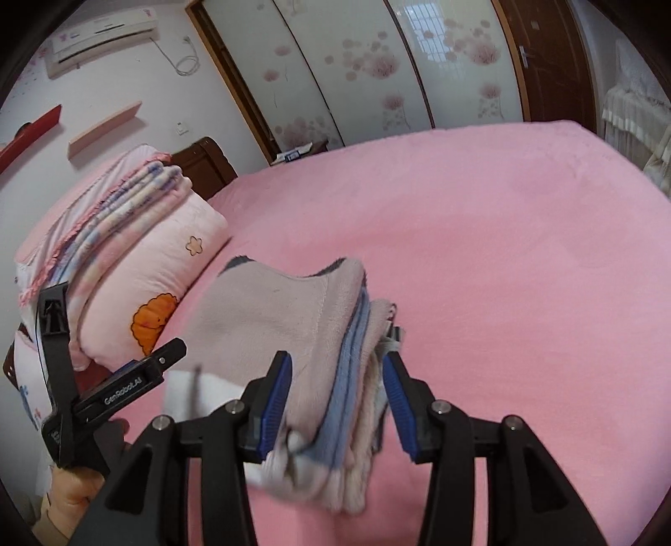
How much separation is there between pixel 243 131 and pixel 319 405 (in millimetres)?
2168

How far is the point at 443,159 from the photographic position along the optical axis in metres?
0.703

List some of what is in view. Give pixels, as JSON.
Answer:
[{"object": "air conditioner", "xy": [100, 33]}]

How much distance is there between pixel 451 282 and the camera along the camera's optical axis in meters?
0.371

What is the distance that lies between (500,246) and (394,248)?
0.202m

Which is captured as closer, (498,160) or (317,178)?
(498,160)

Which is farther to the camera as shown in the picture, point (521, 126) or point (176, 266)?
point (521, 126)

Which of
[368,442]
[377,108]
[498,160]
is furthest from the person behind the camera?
[377,108]

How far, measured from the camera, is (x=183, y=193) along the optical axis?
0.647 meters

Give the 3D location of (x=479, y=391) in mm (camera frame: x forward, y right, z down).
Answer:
(246, 164, 117)

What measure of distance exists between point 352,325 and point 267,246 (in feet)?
1.812

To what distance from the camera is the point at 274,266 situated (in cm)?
60.3

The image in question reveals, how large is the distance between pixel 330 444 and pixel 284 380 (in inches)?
3.10

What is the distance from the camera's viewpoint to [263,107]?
65.17 inches

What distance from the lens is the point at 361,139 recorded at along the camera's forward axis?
169.6 centimetres

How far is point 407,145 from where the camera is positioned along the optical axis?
35.46 inches

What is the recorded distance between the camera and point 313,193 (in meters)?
0.853

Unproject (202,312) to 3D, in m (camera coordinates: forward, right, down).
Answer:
(0.282, -0.164, 0.027)
